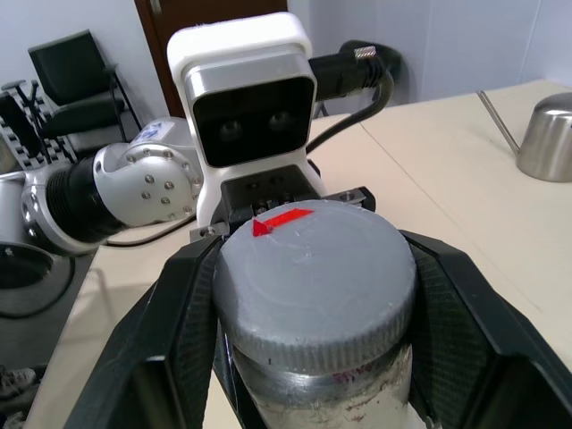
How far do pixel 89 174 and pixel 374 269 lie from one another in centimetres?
20.8

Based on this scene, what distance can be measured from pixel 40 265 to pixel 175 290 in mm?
235

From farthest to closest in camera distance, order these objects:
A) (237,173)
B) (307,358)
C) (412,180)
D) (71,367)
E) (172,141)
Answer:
1. (412,180)
2. (71,367)
3. (172,141)
4. (237,173)
5. (307,358)

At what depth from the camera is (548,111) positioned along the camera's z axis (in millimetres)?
410

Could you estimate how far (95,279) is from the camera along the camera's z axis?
0.39 m

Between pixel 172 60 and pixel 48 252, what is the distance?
0.655 feet

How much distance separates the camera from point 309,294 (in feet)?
0.24

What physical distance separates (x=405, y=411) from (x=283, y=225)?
0.177ft

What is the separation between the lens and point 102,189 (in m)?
0.22

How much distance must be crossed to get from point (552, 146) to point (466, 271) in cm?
45.3

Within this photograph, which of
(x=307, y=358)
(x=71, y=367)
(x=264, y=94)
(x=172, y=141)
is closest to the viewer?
(x=307, y=358)

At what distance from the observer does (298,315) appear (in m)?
0.07

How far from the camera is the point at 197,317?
0.224ft

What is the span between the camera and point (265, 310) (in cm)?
7.2

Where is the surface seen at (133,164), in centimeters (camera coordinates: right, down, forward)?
(-9.0, -2.9, 21.3)

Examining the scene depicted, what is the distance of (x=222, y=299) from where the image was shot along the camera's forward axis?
0.08m

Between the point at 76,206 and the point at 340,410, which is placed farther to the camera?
the point at 76,206

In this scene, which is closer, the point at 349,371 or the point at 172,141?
the point at 349,371

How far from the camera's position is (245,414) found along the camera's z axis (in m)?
0.09

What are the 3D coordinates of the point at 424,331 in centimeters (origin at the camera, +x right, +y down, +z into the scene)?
(3.1, 2.5, 7.5)

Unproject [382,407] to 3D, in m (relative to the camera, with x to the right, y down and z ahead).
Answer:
(0.022, 0.043, 0.078)

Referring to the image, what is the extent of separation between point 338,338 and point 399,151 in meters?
0.51
